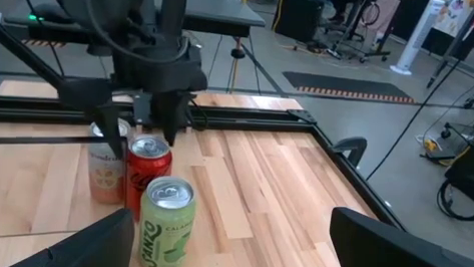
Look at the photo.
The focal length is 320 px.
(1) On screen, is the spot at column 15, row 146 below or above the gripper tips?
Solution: Above.
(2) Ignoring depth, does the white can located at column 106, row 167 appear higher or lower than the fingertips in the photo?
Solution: Higher.
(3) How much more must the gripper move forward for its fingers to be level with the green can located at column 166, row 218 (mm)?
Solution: 220 mm.
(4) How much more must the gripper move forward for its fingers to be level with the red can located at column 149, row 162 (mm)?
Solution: 302 mm.
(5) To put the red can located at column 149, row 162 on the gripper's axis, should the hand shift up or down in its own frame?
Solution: Down.
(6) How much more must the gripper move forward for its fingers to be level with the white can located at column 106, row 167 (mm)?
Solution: 330 mm.
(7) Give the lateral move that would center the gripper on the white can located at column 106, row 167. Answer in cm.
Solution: Left 15.2 cm.
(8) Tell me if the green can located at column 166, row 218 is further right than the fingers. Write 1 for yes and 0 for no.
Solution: 0
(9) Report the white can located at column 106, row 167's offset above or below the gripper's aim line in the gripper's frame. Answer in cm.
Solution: Down 10.8 cm.
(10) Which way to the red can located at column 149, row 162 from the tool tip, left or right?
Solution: Left.
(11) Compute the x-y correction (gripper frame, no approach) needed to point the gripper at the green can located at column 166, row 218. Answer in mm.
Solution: Left 55 mm, then down 127 mm.
